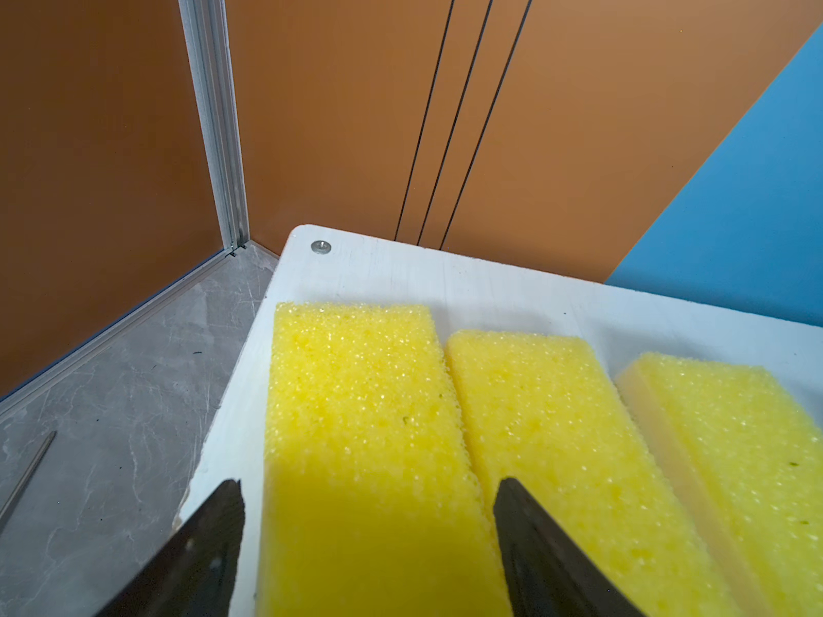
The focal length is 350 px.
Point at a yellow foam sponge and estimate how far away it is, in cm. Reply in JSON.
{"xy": [377, 541], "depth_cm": 9.4}
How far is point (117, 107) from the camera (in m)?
0.452
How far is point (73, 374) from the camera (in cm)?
48.5
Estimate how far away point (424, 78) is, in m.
0.400
